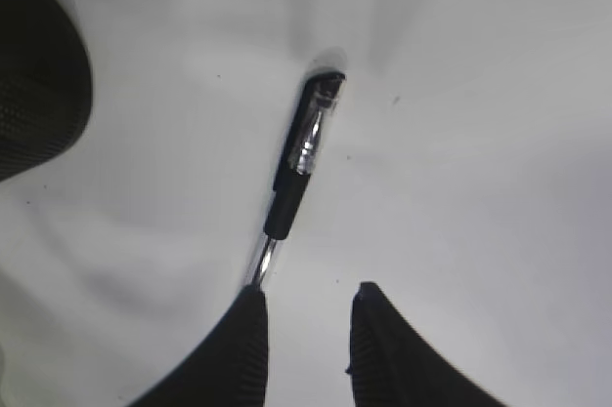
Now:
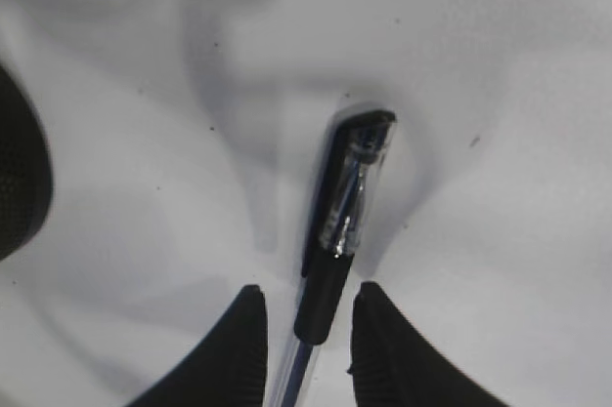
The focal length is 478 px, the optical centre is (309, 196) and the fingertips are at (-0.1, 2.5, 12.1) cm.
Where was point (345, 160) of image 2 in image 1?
[310, 104]
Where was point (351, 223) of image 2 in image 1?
[312, 149]
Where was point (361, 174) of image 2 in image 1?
[320, 114]
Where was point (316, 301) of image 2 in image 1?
[281, 207]
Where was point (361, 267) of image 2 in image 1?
[314, 187]
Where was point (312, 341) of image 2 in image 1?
[276, 237]
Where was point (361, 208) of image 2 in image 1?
[318, 139]
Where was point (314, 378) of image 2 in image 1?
[274, 271]
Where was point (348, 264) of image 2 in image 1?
[306, 180]
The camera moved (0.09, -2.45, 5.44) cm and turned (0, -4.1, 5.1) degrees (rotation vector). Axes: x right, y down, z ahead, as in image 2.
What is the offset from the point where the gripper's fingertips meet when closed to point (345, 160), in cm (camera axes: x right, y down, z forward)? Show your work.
Same point in image 1: (310, 104)
Lens distortion: small
With the camera's turn undone = (310, 104) rotated by (0, 4.1, -5.1) degrees = (336, 103)
Parallax in y = 103 - 160 = -57 px
Pixels from centre = 103 - 196 = -93 px
Depth = (focal length * move down - pixels from centre * move ahead) / parallax = (478 * (-2.45) - (-93) * 5.44) / (-57) = (-1171.1 - (-505.92)) / (-57) = -665.18 / (-57) = 11.7 cm
Right of the camera = (x - centre x) * depth / focal length = (345 - 309) * 11.7 / 478 = 0.9 cm
Down from the camera = (y - centre y) * depth / focal length = (160 - 196) * 11.7 / 478 = -0.9 cm
Offset = (right, down, depth) - fingertips = (0.9, -0.9, 11.7) - (-0.1, 2.5, 12.1) = (1.0, -3.4, -0.4) cm
If I closed now, would that point be between the fingertips? no
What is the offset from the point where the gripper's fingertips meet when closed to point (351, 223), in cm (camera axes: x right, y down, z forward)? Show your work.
Same point in image 1: (312, 149)
Lens distortion: small
With the camera's turn undone = (312, 149) rotated by (0, 4.1, -5.1) degrees = (342, 147)
Parallax in y = 147 - 223 = -76 px
Pixels from centre = 147 - 196 = -49 px
Depth = (focal length * move down - pixels from centre * move ahead) / parallax = (478 * (-2.45) - (-49) * 5.44) / (-76) = (-1171.1 - (-266.56)) / (-76) = -904.54 / (-76) = 11.9 cm
Right of the camera = (x - centre x) * depth / focal length = (351 - 309) * 11.9 / 478 = 1.0 cm
Down from the camera = (y - centre y) * depth / focal length = (223 - 196) * 11.9 / 478 = 0.7 cm
Offset = (right, down, depth) - fingertips = (1.0, 0.7, 11.9) - (-0.1, 2.5, 12.1) = (1.1, -1.8, -0.2) cm
If I closed now, would that point be between the fingertips? maybe
